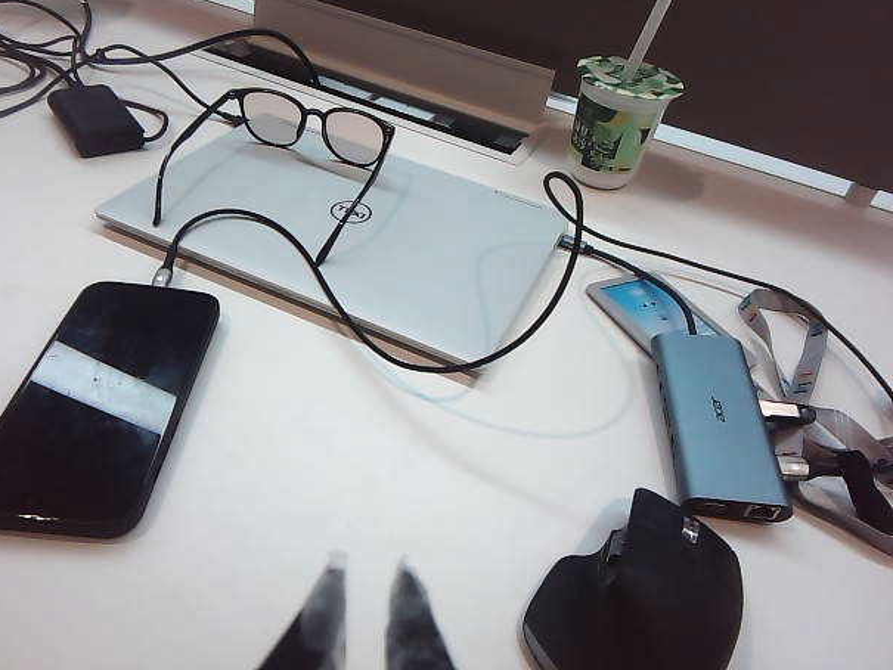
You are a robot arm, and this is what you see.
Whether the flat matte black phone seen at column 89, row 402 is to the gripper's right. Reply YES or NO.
NO

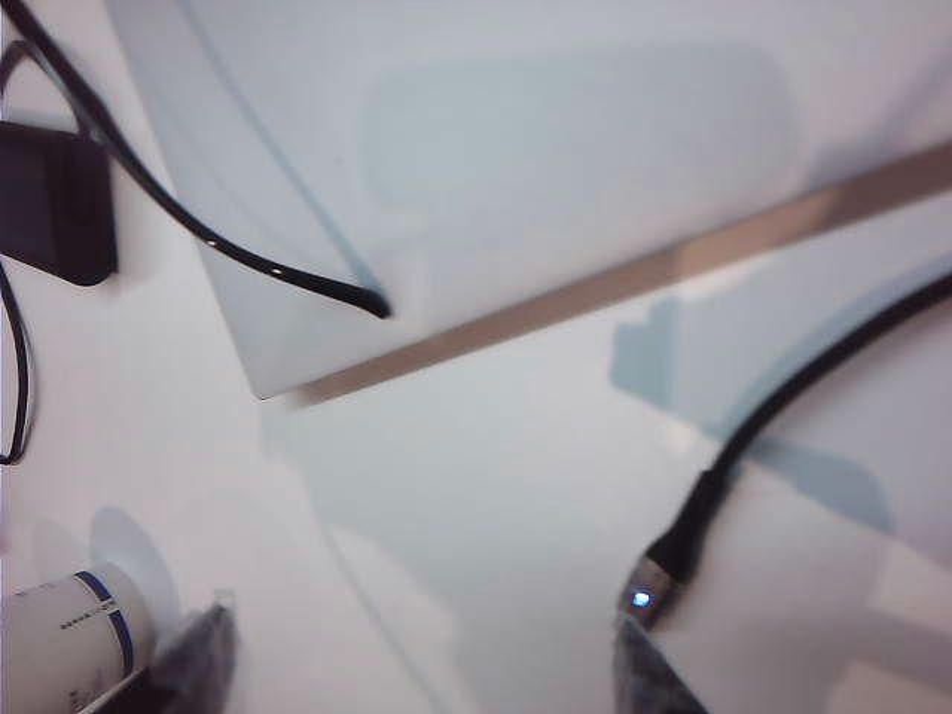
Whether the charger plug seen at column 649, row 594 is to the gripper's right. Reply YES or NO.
YES

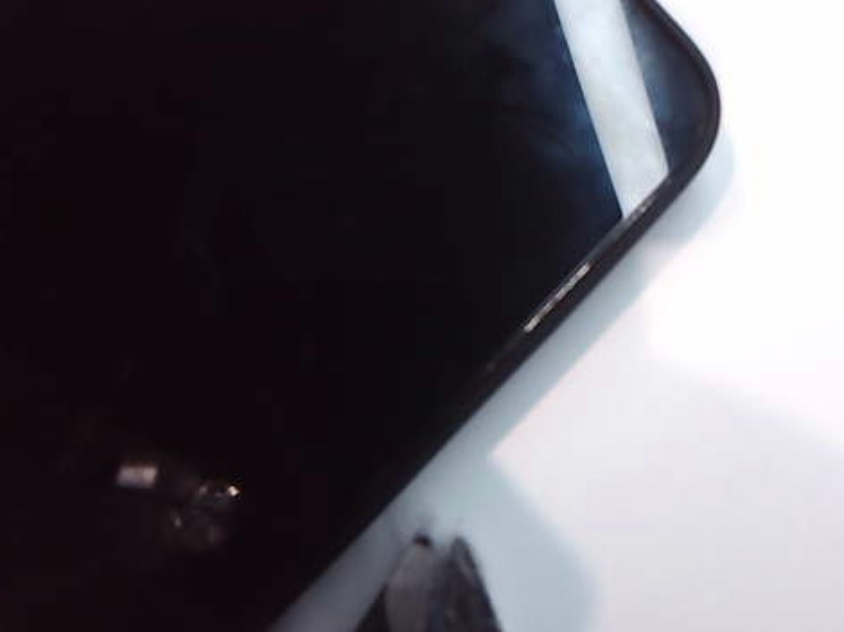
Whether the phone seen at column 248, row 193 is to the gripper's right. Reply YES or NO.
NO

